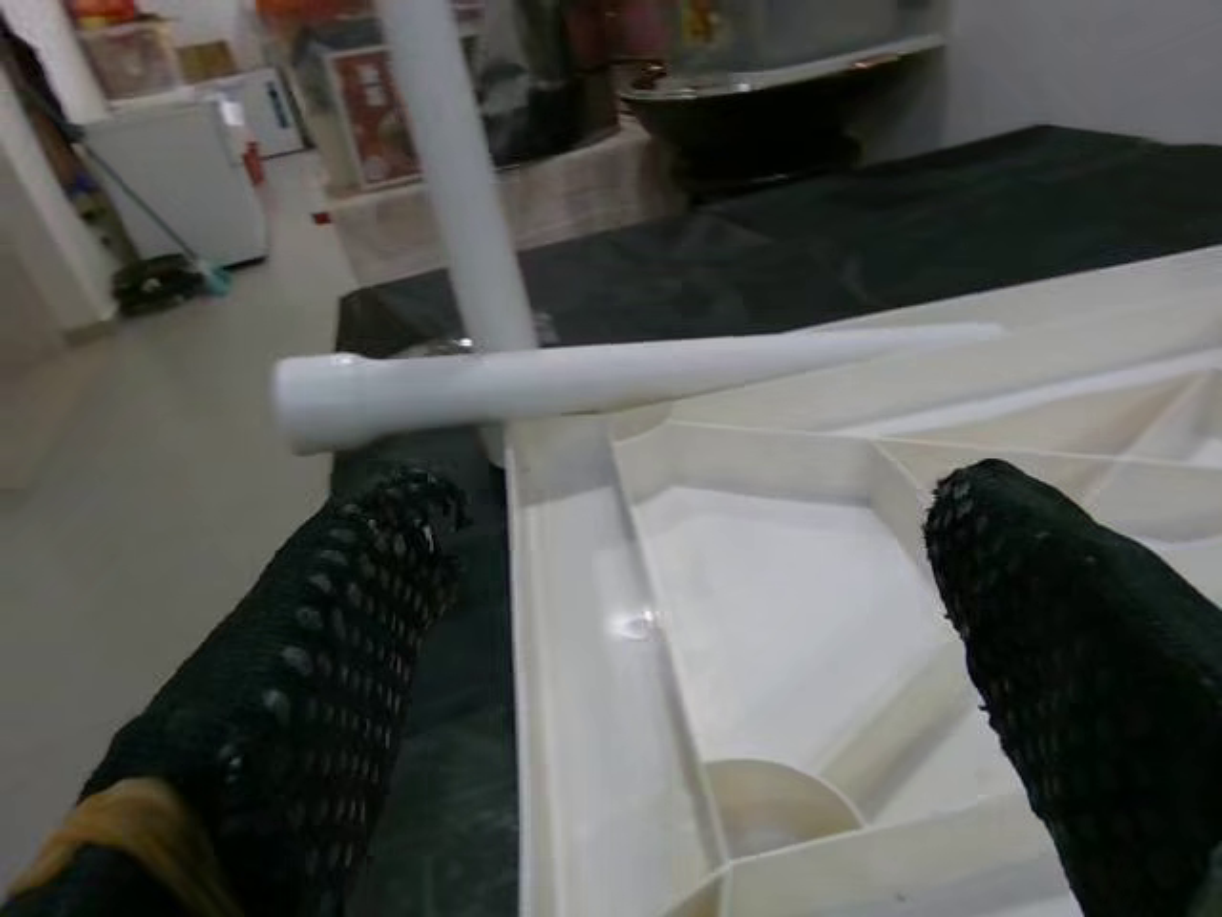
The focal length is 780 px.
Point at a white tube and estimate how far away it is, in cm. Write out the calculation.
Location: (340, 400)
Opposite edges: (278, 408), (909, 350)
Size in the image = √((909 − 278)² + (408 − 350)²) = 634 px
True size ≈ 30.8 cm
Distance = focal length × true size ÷ size in the image = 780 × 30.8 ÷ 634 = 37.9 cm
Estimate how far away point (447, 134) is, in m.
0.339
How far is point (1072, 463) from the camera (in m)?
0.296
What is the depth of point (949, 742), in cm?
22.1
